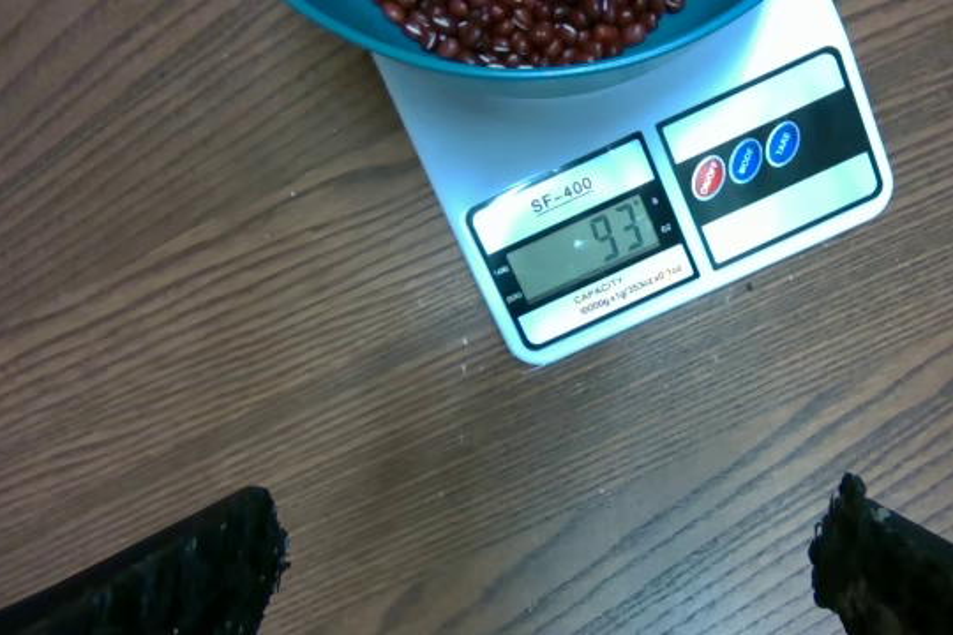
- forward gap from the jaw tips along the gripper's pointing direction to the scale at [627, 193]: 13 centimeters
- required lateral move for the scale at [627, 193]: right
